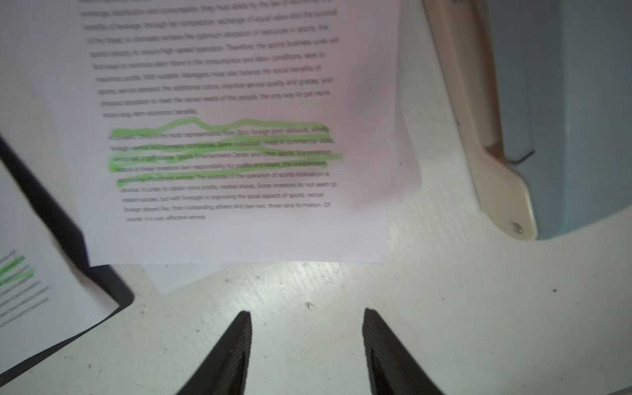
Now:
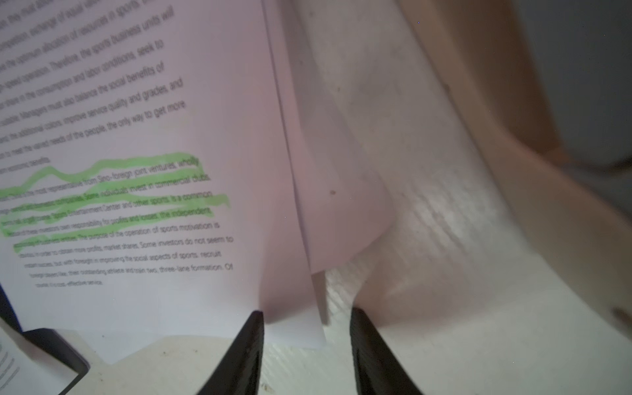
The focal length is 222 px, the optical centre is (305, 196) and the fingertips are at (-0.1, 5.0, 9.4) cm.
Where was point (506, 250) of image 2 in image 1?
[468, 210]
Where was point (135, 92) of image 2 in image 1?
[293, 79]
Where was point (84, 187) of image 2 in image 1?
[221, 137]
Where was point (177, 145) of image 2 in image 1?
[315, 117]
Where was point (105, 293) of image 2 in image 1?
[206, 226]
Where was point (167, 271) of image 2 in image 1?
[274, 207]
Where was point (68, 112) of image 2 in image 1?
[228, 80]
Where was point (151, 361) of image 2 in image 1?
[209, 288]
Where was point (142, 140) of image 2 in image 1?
[287, 110]
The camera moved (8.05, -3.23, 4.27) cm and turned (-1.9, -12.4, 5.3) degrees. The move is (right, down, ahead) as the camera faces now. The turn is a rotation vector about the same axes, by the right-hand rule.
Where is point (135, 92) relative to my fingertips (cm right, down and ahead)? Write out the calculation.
Match in image 1: (293, 79)
Lens distortion: small
Corrected for the turn = (293, 79) rotated by (1.9, 12.4, -5.3) degrees = (330, 68)
Parallax in x = 330 - 135 = 195 px
Pixels from centre = 330 - 305 = 25 px
Depth = (focal length × move right - pixels from centre × move ahead) / parallax = (222 × 8.05 - 25 × 4.27) / 195 = (1787.1 - 106.75) / 195 = 1680.35 / 195 = 8.6 cm
Right of the camera ≈ -6.6 cm
Down from the camera ≈ -3.8 cm
Offset = (right, down, depth) - fingertips = (-6.6, -3.8, 8.6) - (-0.1, 5.0, 9.4) = (-6.5, -8.8, -0.8) cm
Between the fingers? no
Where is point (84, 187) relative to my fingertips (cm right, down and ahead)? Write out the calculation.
Match in image 1: (221, 137)
Lens distortion: small
Corrected for the turn = (221, 137) rotated by (1.9, 12.4, -5.3) degrees = (267, 138)
Parallax in x = 267 - 84 = 183 px
Pixels from centre = 267 - 305 = -38 px
Depth = (focal length × move right - pixels from centre × move ahead) / parallax = (222 × 8.05 - (-38) × 4.27) / 183 = (1787.1 - (-162.26)) / 183 = 1949.36 / 183 = 10.7 cm
Right of the camera = (x - centre x) × depth / focal length = (84 - 305) × 10.7 / 222 = -10.7 cm
Down from the camera = (y - centre y) × depth / focal length = (187 - 196) × 10.7 / 222 = -0.4 cm
Offset = (right, down, depth) - fingertips = (-10.7, -0.4, 10.7) - (-0.1, 5.0, 9.4) = (-10.6, -5.4, 1.3) cm
Between the fingers? no
